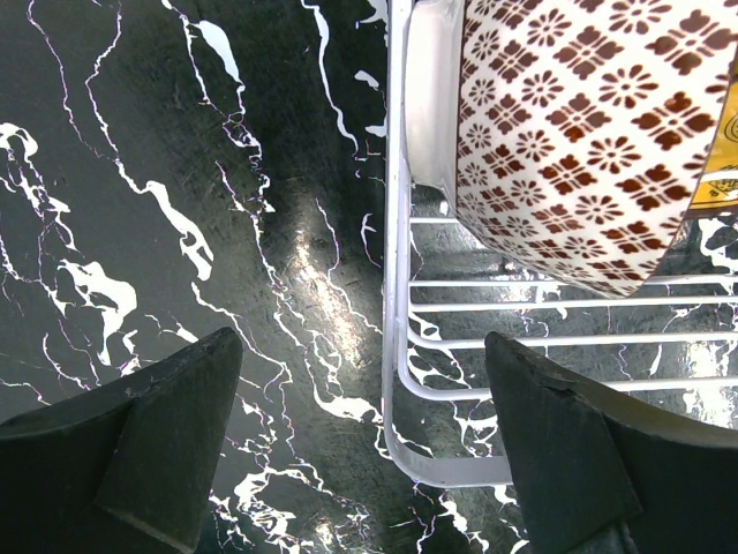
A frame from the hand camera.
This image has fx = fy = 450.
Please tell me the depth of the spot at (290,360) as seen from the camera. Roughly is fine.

242 millimetres

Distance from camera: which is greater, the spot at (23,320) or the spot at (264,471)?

the spot at (264,471)

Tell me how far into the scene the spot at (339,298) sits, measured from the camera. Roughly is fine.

232 millimetres

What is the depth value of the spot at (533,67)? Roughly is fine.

89 millimetres

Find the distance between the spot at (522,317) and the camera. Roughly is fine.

241 millimetres

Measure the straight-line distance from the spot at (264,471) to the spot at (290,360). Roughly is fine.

76 millimetres

